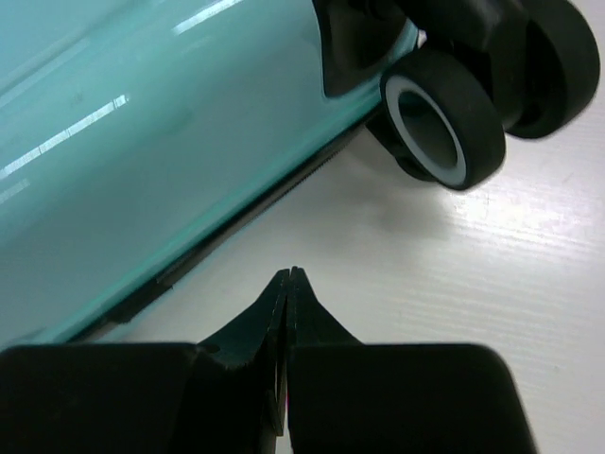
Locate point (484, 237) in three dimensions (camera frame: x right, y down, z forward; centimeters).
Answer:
(12.2, 0.5, 25.1)

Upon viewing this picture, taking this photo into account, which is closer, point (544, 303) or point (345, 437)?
point (345, 437)

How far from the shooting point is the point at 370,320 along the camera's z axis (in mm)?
259

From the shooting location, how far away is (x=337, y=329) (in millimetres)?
87

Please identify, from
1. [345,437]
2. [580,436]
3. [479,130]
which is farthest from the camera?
[580,436]

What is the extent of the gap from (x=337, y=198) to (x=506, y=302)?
5.25 inches

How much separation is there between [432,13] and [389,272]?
174 millimetres

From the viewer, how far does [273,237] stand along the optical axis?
11.08 inches

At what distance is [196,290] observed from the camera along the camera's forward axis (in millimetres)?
288

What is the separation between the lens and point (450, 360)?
33 mm

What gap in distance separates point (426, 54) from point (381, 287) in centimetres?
16.9

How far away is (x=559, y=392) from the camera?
22.8 cm

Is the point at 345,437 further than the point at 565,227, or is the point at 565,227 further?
the point at 565,227

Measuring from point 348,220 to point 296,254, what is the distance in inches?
1.79

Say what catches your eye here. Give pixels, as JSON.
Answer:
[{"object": "wheel", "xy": [440, 118]}]

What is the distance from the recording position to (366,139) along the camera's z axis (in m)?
0.28

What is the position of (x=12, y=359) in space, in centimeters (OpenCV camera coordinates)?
(-2.6, 1.2, 3.3)

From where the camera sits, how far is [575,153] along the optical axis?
24.7 cm
